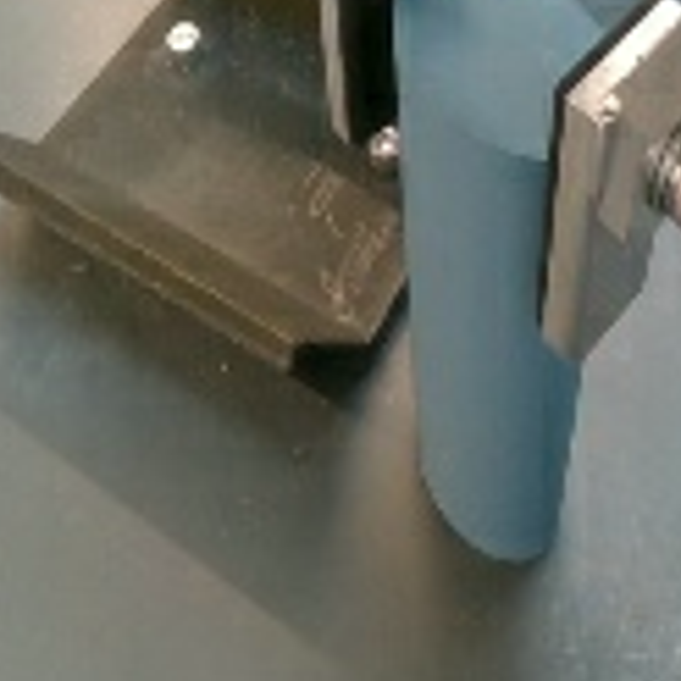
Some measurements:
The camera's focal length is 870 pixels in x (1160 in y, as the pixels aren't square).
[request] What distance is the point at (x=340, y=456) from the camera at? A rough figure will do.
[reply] 22 centimetres
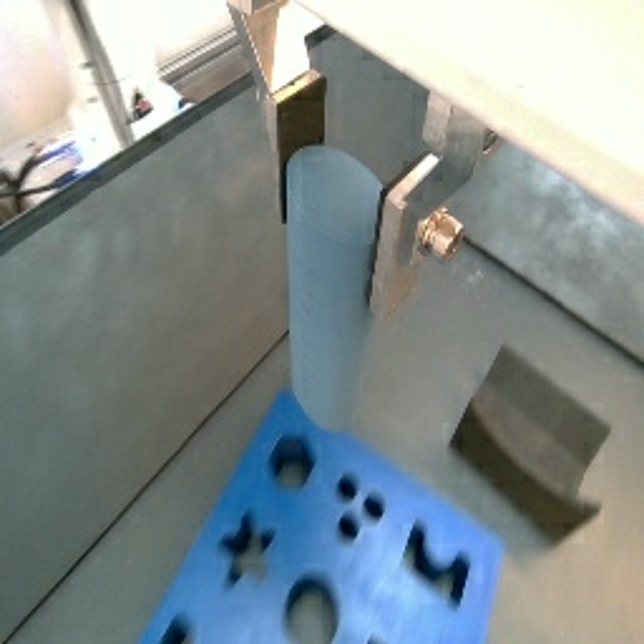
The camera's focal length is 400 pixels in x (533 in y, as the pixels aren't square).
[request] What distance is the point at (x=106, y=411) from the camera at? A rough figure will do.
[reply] 38 centimetres
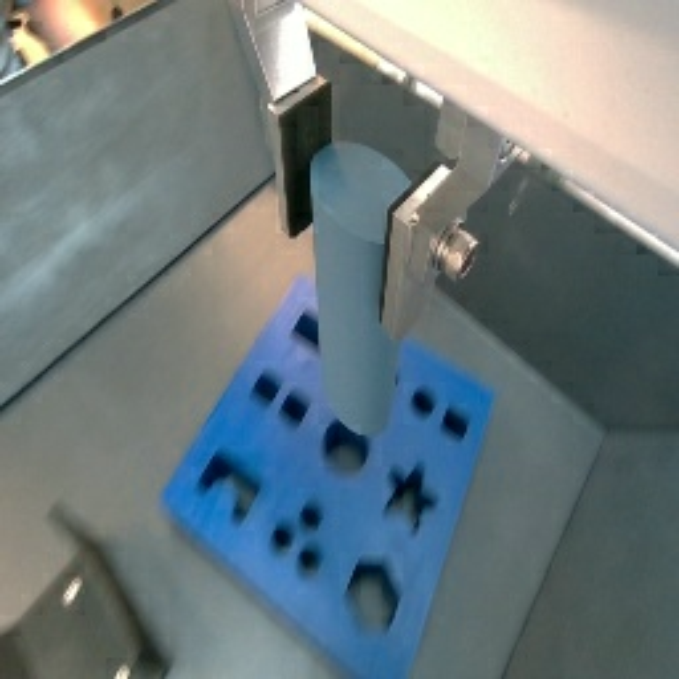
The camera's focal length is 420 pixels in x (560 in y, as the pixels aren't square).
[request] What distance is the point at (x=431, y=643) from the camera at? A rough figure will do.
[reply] 36 centimetres
